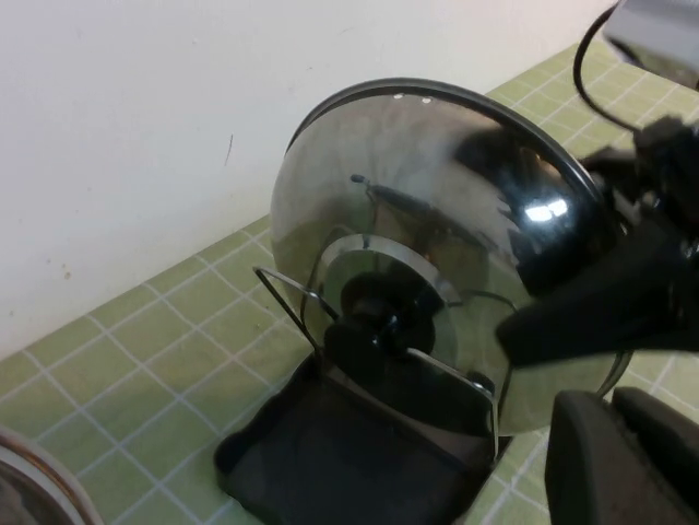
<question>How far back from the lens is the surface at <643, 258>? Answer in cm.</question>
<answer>24.0</answer>
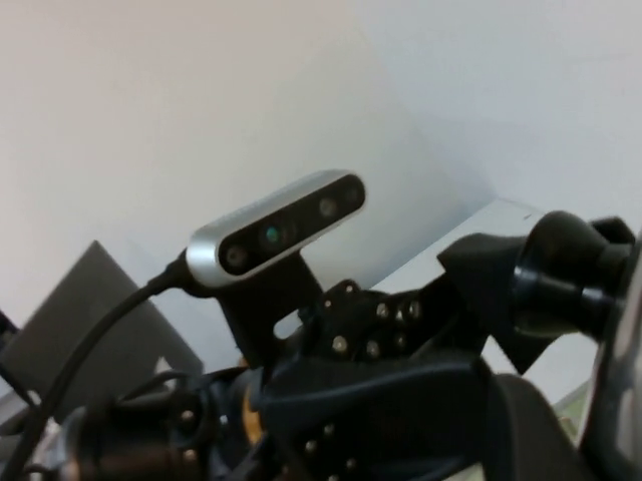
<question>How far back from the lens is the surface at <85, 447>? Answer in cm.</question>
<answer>31.5</answer>
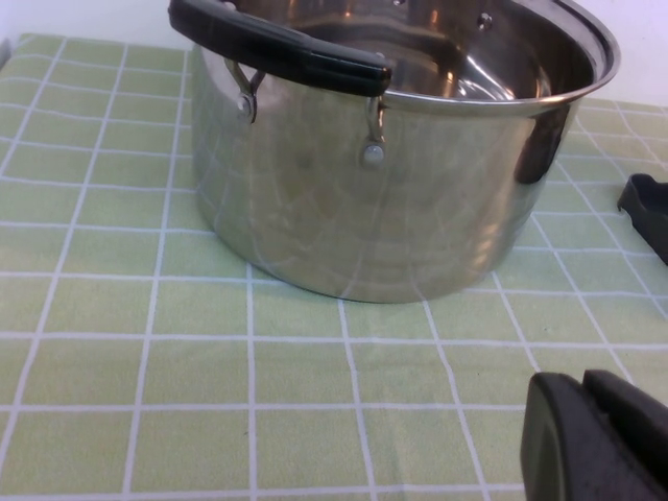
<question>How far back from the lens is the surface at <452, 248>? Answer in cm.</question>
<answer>32.4</answer>
